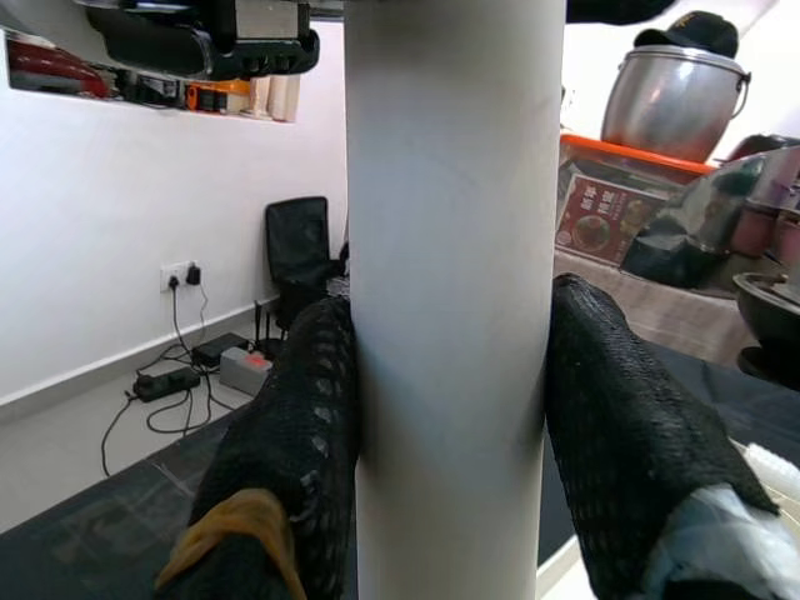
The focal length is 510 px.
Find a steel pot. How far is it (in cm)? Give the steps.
Position in the image: (673, 99)
Endpoints: (614, 86), (734, 114)
Size in pixels = √((734 - 614)² + (114 - 86)²) = 123 px
Real size ≈ 24.6 cm
Distance from the camera = focal length · real size / size in pixels = 510 · 24.6 / 123 = 102.0 cm
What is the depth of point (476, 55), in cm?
6.7
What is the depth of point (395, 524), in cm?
8.6
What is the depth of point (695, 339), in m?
1.066
